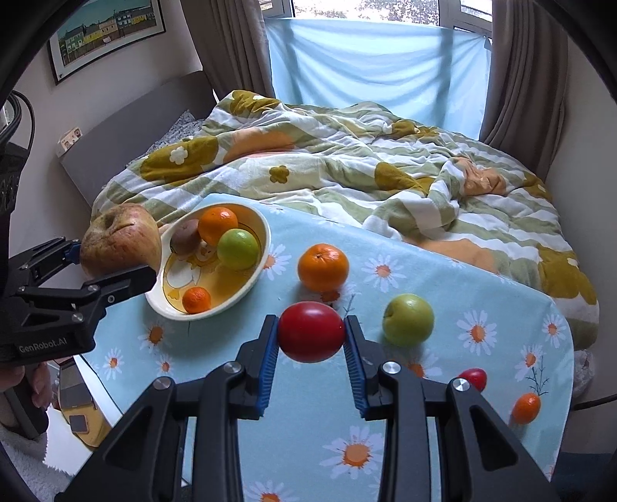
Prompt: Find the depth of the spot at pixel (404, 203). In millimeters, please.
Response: The camera is 496 mm from the spot at pixel (404, 203).

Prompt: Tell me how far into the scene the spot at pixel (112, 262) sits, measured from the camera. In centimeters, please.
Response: Maybe 11.1 cm.

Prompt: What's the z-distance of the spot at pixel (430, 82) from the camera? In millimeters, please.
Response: Estimated at 903 mm.

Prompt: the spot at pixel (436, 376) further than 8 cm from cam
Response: Yes

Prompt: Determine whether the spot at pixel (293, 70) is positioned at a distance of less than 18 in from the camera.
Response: No

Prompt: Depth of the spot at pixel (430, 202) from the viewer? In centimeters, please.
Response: Maybe 49.3 cm.

